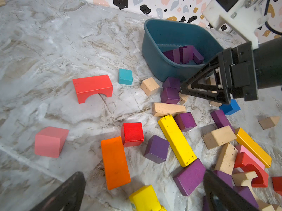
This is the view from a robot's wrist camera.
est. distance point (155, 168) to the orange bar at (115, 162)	7.4cm.
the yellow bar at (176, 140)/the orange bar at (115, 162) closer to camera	The orange bar.
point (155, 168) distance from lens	19.3cm.
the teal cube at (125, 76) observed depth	24.7cm.
